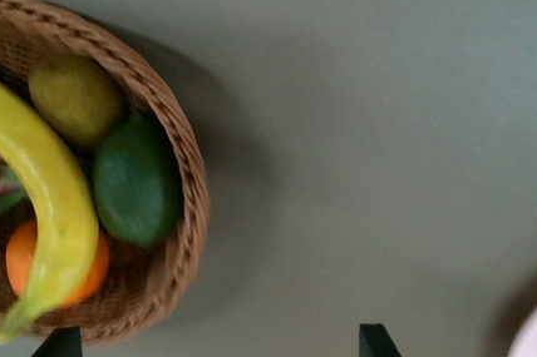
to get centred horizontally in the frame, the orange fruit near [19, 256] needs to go right.
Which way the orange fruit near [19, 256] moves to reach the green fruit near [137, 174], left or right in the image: right.
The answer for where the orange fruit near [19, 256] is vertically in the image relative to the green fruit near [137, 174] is down.
